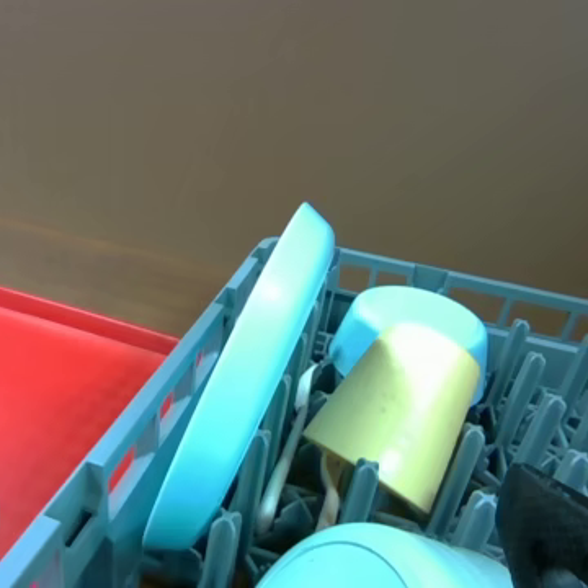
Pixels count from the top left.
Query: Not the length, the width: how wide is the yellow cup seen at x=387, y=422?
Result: 6.2 centimeters
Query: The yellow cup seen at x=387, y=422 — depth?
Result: 26.0 centimeters
